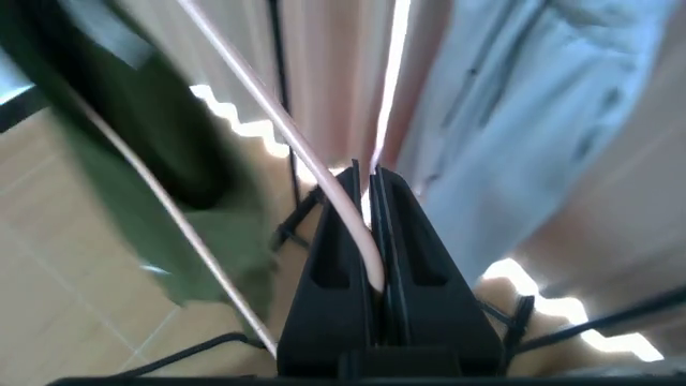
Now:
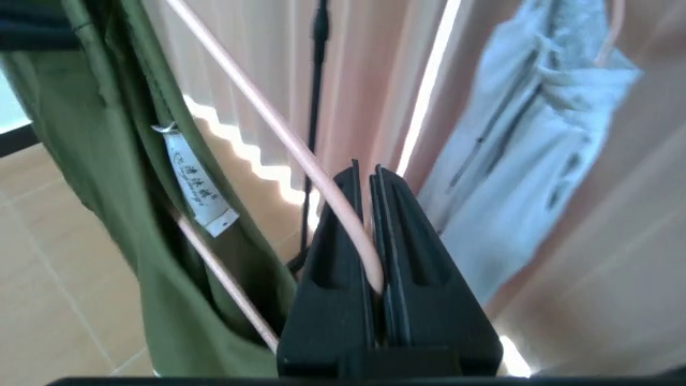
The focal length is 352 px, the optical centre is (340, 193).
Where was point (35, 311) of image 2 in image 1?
[42, 309]
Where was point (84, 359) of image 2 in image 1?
[103, 346]
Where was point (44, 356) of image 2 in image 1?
[64, 349]
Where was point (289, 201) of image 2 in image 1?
[275, 156]
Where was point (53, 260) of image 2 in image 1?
[45, 256]
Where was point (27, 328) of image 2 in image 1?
[39, 326]
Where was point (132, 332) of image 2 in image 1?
[143, 313]
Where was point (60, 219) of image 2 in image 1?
[41, 213]
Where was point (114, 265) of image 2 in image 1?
[109, 251]
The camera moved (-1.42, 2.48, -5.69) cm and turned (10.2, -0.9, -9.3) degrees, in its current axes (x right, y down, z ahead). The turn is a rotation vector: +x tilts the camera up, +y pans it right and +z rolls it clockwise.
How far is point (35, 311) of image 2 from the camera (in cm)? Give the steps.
Same point in image 1: (42, 309)
Lens distortion: small
Corrected for the turn = (42, 309) rotated by (-10.2, 0.9, 9.3) degrees = (12, 327)
Disparity in x = 12 − 35 = -23 px
Pixels from centre = 12 − 340 = -328 px
Depth = (focal length × move right − pixels from centre × move ahead) ÷ disparity = (352 × (-1.42) − (-328) × (-5.69)) ÷ (-23) = (-499.84 − 1866.32) ÷ (-23) = -2366.16 ÷ (-23) = 102.9 cm
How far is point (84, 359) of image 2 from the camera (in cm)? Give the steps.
Same point in image 1: (103, 346)
Lens distortion: small
Corrected for the turn = (103, 346) rotated by (-10.2, 0.9, 9.3) degrees = (62, 380)
Disparity in x = 62 − 84 = -22 px
Pixels from centre = 62 − 340 = -278 px
Depth = (focal length × move right − pixels from centre × move ahead) ÷ disparity = (352 × (-1.42) − (-278) × (-5.69)) ÷ (-22) = (-499.84 − 1581.82) ÷ (-22) = -2081.66 ÷ (-22) = 94.6 cm
